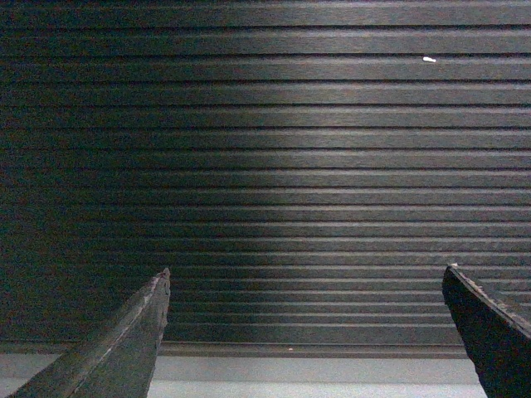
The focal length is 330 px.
**what's the forward distance to the small white fleck at <429, 60> from the fingertips along the tool axis
Answer in m.**
0.262 meters

**How far should the fingers shift up or down, in the wrist frame, to be in line with the small white fleck at <429, 60>? Answer in m.**
Up 0.033 meters

**The small white fleck at <429, 60>, left or right of the fingertips, and how much? Answer in m.**
Right 0.135 meters

